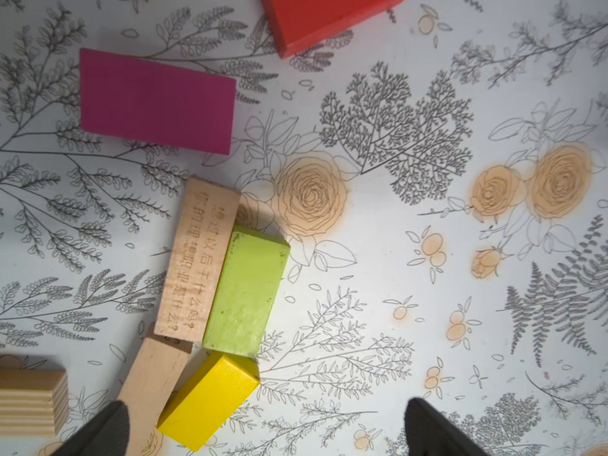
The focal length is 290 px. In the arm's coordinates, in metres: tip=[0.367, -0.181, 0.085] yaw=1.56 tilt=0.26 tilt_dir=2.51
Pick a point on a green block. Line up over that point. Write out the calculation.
Green block: pixel (247, 289)
Spot straight below the gripper: (247, 326)
Offset right in the picture ~ 0.000 m
Offset up in the picture ~ 0.019 m
Picture right, in the arm's axes = (cos(yaw), sin(yaw)) = (cos(1.56), sin(1.56)) = (0.011, 1.000)
Picture up, in the arm's axes = (-sin(yaw), cos(yaw)) = (-1.000, 0.011)
Move = offset right * picture right + offset up * picture up = 0.000 * (0.011, 1.000) + 0.019 * (-1.000, 0.011) = (-0.019, 0.000) m
New position = tip + move = (0.367, -0.181) + (-0.019, 0.000) = (0.348, -0.181) m
Distance to move = sqrt((-0.019)**2 + 0.000**2) = 0.019 m
Lined up before the move (within 0.02 m)? 0.019 < 0.02, so yes
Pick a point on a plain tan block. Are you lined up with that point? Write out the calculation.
Plain tan block: pixel (154, 384)
Spot straight below the gripper: (247, 326)
Offset right in the picture ~ -0.050 m
Offset up in the picture ~ -0.030 m
Picture right, in the arm's axes = (cos(yaw), sin(yaw)) = (cos(1.56), sin(1.56)) = (0.011, 1.000)
Picture up, in the arm's axes = (-sin(yaw), cos(yaw)) = (-1.000, 0.011)
Move = offset right * picture right + offset up * picture up = -0.050 * (0.011, 1.000) + (-0.030) * (-1.000, 0.011) = (0.029, -0.050) m
New position = tip + move = (0.367, -0.181) + (0.029, -0.050) = (0.396, -0.231) m
Distance to move = sqrt(0.029**2 + (-0.050)**2) = 0.058 m
Lined up (within 0.02 m)? 0.058 >= 0.02, so no
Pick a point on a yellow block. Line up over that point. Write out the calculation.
Yellow block: pixel (209, 401)
Spot straight below the gripper: (247, 326)
Offset right in the picture ~ -0.022 m
Offset up in the picture ~ -0.042 m
Picture right, in the arm's axes = (cos(yaw), sin(yaw)) = (cos(1.56), sin(1.56)) = (0.011, 1.000)
Picture up, in the arm's axes = (-sin(yaw), cos(yaw)) = (-1.000, 0.011)
Move = offset right * picture right + offset up * picture up = -0.022 * (0.011, 1.000) + (-0.042) * (-1.000, 0.011) = (0.042, -0.022) m
New position = tip + move = (0.367, -0.181) + (0.042, -0.022) = (0.409, -0.203) m
Distance to move = sqrt(0.042**2 + (-0.022)**2) = 0.047 m
Lined up before the move (within 0.02 m)? 0.047 >= 0.02, so no
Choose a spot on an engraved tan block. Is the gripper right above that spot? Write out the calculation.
Engraved tan block: pixel (192, 262)
Spot straight below the gripper: (247, 326)
Offset right in the picture ~ -0.025 m
Offset up in the picture ~ 0.034 m
Picture right, in the arm's axes = (cos(yaw), sin(yaw)) = (cos(1.56), sin(1.56)) = (0.011, 1.000)
Picture up, in the arm's axes = (-sin(yaw), cos(yaw)) = (-1.000, 0.011)
Move = offset right * picture right + offset up * picture up = -0.025 * (0.011, 1.000) + 0.034 * (-1.000, 0.011) = (-0.034, -0.025) m
New position = tip + move = (0.367, -0.181) + (-0.034, -0.025) = (0.333, -0.206) m
Distance to move = sqrt((-0.034)**2 + (-0.025)**2) = 0.042 m
Lined up (within 0.02 m)? 0.042 >= 0.02, so no
